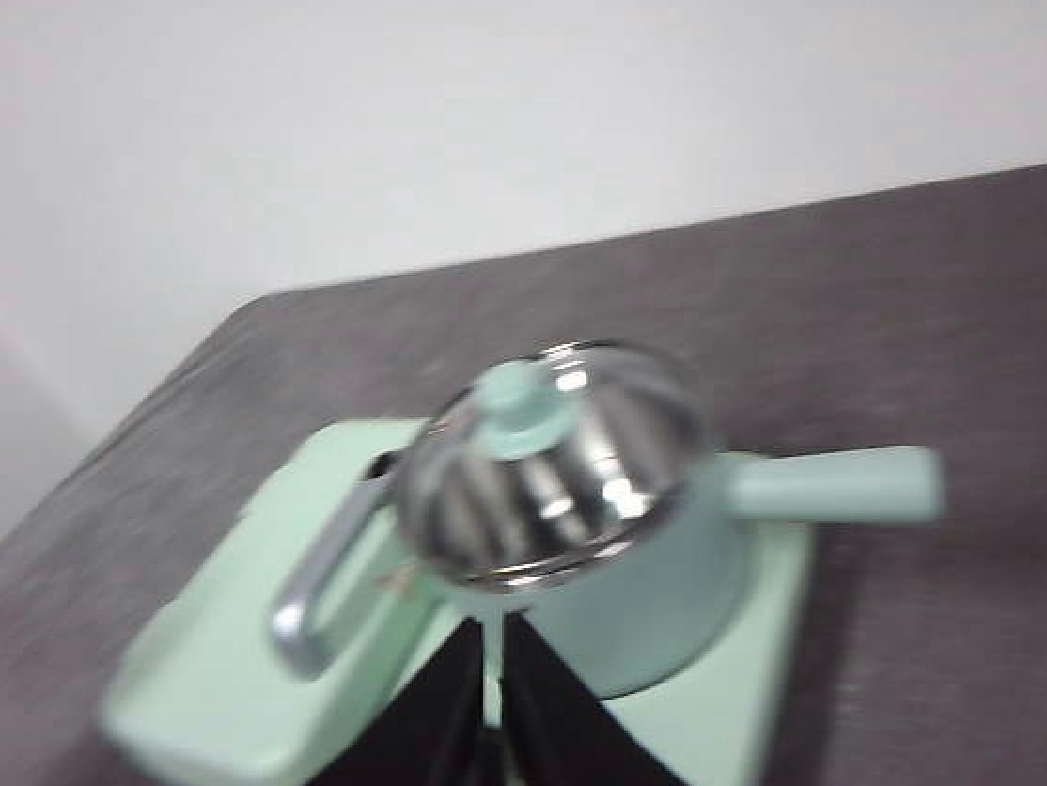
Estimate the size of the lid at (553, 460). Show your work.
True size ≈ 14.7 cm
Edges: (404, 535), (688, 393)
Size in pixels = √((688 − 404)² + (535 − 393)²) = 318 px
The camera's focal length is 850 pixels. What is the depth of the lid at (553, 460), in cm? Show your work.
Distance from the camera = focal length × true size ÷ size in pixels = 850 × 14.7 ÷ 318 = 39.3 cm
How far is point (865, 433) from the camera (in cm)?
52.1
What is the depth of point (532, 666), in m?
0.10
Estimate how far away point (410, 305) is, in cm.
93.7
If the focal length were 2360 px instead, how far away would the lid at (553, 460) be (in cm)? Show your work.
Distance from the camera = focal length × true size ÷ size in pixels = 2360 × 14.7 ÷ 318 = 109.1 cm
